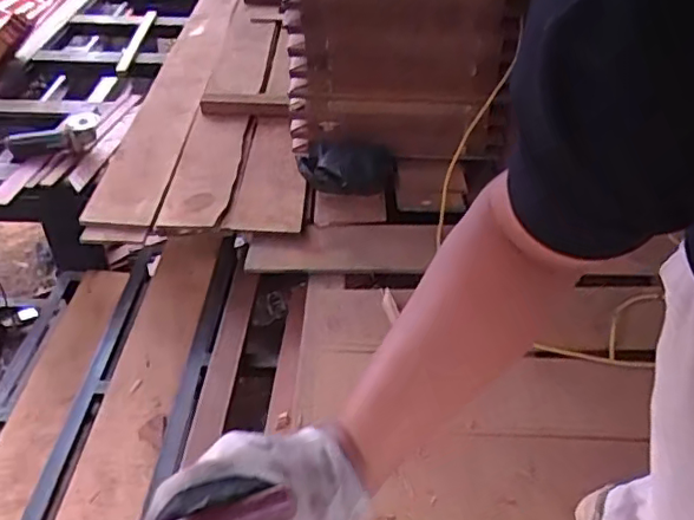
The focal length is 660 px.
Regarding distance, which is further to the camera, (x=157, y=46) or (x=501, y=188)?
(x=157, y=46)

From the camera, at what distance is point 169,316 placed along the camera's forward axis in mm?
1806

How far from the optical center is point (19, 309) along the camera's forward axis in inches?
87.75

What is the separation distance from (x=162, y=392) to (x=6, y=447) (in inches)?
14.71

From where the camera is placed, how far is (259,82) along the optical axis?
227.3 centimetres

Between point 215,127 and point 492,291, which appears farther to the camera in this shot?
point 215,127

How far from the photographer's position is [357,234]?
1732 millimetres

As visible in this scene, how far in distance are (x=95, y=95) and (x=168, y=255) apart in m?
0.880

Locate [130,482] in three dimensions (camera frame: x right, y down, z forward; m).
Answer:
(-0.472, 0.484, 1.434)

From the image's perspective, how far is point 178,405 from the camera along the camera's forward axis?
1.475 meters

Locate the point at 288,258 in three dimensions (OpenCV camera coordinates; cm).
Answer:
(-14.6, -0.4, 165.1)

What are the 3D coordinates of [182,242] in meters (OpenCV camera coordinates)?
(-0.494, -0.051, 1.974)

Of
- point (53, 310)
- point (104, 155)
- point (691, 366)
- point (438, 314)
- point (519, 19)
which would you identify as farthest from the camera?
point (53, 310)

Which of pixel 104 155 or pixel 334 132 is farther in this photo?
pixel 104 155

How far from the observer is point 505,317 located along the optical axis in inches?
18.25

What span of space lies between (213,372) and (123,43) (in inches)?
66.43

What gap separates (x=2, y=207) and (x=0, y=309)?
57.6 centimetres

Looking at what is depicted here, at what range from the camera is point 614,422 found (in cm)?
116.9

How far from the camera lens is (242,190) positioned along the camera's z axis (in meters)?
1.794

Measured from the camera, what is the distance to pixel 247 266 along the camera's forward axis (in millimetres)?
1627

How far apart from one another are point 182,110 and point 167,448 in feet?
3.874

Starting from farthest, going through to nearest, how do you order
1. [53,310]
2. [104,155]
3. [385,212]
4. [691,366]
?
[53,310]
[104,155]
[385,212]
[691,366]

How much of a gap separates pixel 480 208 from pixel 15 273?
2.494 metres
